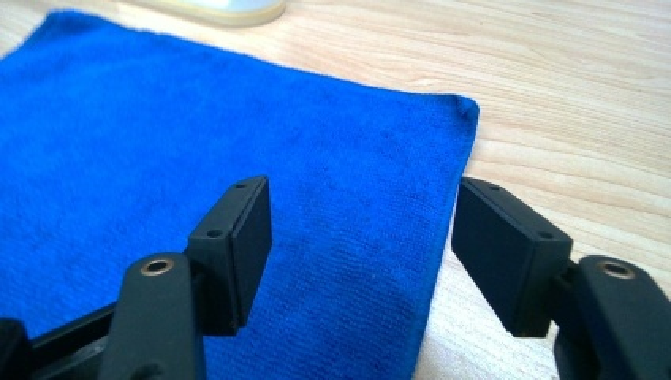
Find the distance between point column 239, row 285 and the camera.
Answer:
It's 7.2cm away.
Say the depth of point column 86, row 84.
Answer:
I'd say 20.6cm.
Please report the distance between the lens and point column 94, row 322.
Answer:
Roughly 6.3cm.
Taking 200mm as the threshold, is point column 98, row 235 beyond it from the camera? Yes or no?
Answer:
no
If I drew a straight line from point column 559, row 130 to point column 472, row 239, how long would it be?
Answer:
Roughly 13.9cm in a straight line.
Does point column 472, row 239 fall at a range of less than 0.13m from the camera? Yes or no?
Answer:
yes
